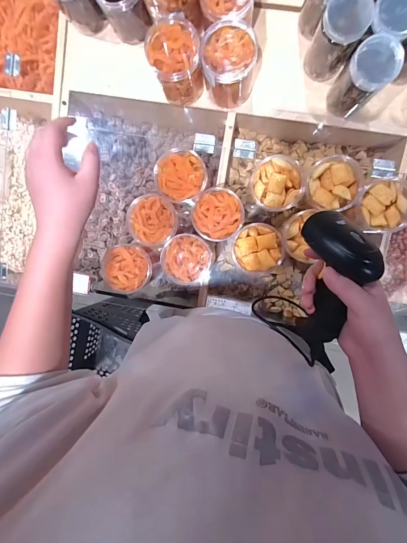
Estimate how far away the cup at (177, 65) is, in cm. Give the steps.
Edges: (158, 19), (198, 99)
Physical span: about 15.1 cm
Span in the image = sqrt((198 - 158)^2 + (99 - 19)^2) = 89 px
Focal length: about 290 px
Distance = focal length * physical span / span in the image = 290 * 15.1 / 89 = 49.2 cm
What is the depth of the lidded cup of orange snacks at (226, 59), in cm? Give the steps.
Edges: (230, 20), (230, 109)
Physical span: about 14.9 cm
Span in the image = 109 - 20 = 89 px
Distance = focal length * physical span / span in the image = 290 * 14.9 / 89 = 48.6 cm
